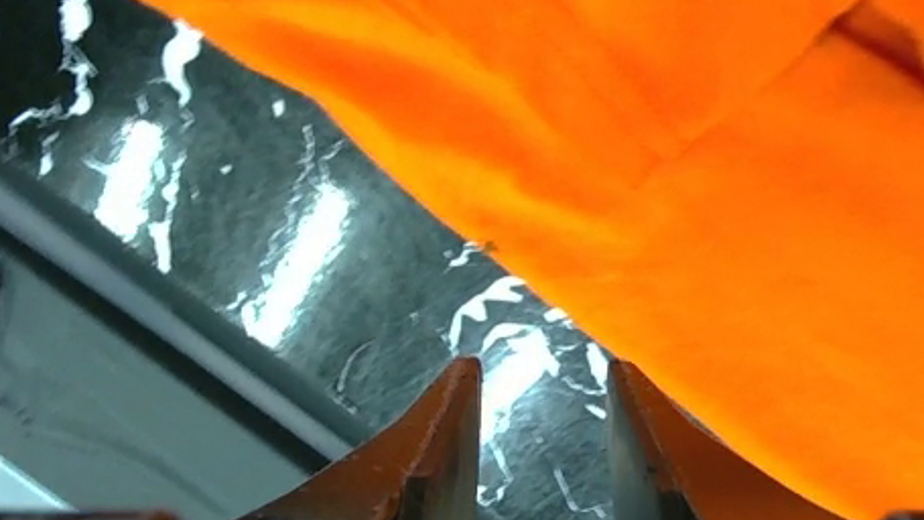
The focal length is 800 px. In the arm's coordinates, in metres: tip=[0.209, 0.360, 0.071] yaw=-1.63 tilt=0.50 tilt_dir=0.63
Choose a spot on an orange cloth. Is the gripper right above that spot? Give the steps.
Orange cloth: pixel (888, 236)
Where the gripper would land: (614, 259)
Error right in the picture ≈ 0.059 m
Error up in the picture ≈ 0.016 m
Picture right, in the arm's axes = (cos(yaw), sin(yaw)) = (cos(-1.63), sin(-1.63)) = (-0.059, -0.998)
Picture up, in the arm's axes = (-sin(yaw), cos(yaw)) = (0.998, -0.059)
Move = error right × picture right + error up × picture up = 0.059 × (-0.059, -0.998) + 0.016 × (0.998, -0.059) = (0.012, -0.060) m
New position = tip + move = (0.209, 0.360) + (0.012, -0.060) = (0.221, 0.300) m
Distance to move = √(0.012² + (-0.060)²) = 0.061 m
Lined up (within 0.02 m)? 0.061 ≥ 0.02, so no
